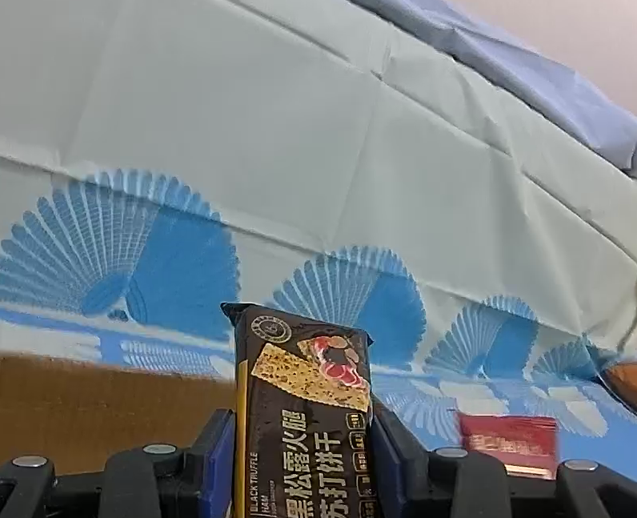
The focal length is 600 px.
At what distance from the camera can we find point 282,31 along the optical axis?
61.5 cm

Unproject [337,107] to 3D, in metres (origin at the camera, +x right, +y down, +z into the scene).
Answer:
(0.022, -0.175, 0.675)

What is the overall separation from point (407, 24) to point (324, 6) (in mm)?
141

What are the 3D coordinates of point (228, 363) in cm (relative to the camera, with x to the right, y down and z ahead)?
(-9.9, 11.4, 64.1)

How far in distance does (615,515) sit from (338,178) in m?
0.633

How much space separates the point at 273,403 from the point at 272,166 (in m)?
0.511

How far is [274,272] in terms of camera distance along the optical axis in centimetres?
67.9

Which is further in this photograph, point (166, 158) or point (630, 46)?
point (630, 46)

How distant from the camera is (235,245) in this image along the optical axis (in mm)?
641

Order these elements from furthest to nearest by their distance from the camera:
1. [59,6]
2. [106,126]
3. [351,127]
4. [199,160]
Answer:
1. [351,127]
2. [199,160]
3. [106,126]
4. [59,6]

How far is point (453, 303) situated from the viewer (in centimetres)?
86.0

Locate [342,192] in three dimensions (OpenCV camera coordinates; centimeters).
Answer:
(2.8, -7.9, 70.3)

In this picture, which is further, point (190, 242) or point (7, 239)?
point (190, 242)

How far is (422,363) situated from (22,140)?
620 mm

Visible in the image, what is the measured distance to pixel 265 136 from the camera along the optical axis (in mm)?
632

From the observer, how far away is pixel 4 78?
0.462 metres

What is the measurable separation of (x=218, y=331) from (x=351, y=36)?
0.374 m

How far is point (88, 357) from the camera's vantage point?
535mm

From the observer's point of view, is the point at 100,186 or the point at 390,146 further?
the point at 390,146

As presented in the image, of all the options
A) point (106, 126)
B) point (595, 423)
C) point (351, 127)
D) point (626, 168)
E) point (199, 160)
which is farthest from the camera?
point (626, 168)

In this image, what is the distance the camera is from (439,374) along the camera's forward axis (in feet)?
2.866

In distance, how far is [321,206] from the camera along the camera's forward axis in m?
0.692
